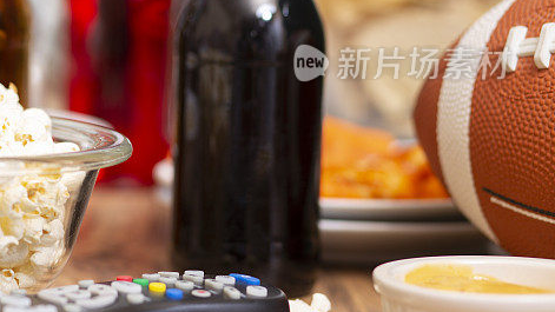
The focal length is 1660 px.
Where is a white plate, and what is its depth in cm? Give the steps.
Position in the image: (396, 240)
Endpoints: (321, 240), (486, 238)
Size in pixels = √((486 - 321)² + (240 - 238)²) = 165 px
Real size ≈ 8.4 cm
Depth = focal length × real size / size in pixels = 1660 × 8.4 / 165 = 84.5 cm
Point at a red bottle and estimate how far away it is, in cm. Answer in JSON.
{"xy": [126, 4], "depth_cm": 107.4}
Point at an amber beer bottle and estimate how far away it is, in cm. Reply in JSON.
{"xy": [248, 77], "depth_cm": 77.4}
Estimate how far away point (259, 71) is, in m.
0.77
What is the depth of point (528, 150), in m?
0.73
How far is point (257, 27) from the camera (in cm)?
77.2
